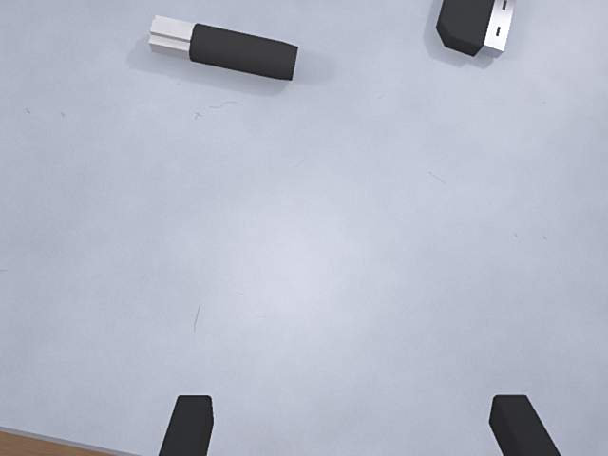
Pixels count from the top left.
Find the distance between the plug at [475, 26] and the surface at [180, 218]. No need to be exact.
6in
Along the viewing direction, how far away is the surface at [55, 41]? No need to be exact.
8in
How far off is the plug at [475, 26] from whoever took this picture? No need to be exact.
8in
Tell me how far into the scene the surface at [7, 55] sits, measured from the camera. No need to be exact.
7in
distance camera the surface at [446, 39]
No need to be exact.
8in
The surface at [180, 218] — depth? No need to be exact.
7in
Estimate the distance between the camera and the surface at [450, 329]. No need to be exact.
7in
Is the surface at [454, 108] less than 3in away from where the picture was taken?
no
